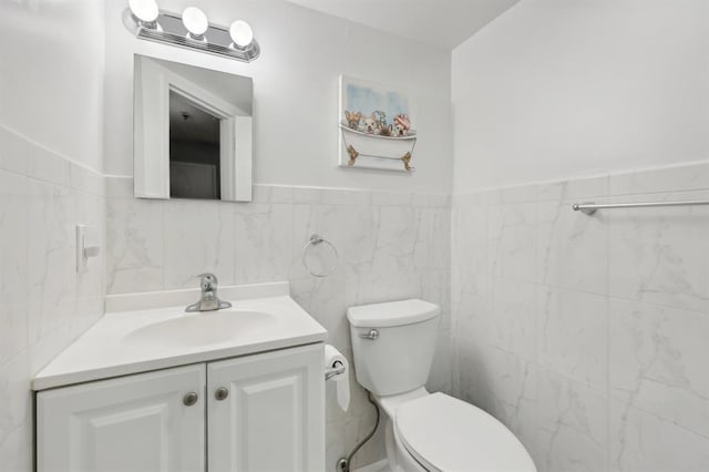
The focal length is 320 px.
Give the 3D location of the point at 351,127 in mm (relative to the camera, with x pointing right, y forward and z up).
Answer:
(-13, 1562, 522)

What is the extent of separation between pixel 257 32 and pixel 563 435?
2.09m

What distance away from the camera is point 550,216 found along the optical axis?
133 cm

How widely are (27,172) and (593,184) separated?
1.63 meters

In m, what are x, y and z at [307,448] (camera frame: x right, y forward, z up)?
(-0.14, 0.96, -0.63)

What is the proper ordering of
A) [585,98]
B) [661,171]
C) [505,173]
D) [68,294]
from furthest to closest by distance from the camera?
[505,173] > [585,98] > [661,171] > [68,294]

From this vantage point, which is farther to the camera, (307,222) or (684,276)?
(307,222)

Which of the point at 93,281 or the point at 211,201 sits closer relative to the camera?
the point at 93,281

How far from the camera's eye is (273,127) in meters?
1.42

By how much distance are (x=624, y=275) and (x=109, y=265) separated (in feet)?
5.99

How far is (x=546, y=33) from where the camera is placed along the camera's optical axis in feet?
4.48

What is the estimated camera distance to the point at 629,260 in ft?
3.58

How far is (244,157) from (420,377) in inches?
49.3

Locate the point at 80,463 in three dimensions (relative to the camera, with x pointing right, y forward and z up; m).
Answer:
(-0.61, 0.72, -0.51)

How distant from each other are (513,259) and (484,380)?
0.65 m

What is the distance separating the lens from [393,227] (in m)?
1.68

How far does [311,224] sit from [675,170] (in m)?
1.28

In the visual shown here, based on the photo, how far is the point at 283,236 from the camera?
1434 millimetres

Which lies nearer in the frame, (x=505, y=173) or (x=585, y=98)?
(x=585, y=98)

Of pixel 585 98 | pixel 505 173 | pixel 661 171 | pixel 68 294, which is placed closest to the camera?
pixel 68 294

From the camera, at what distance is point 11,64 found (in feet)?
2.00

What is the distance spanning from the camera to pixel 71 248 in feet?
2.86

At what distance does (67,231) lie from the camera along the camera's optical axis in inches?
33.2
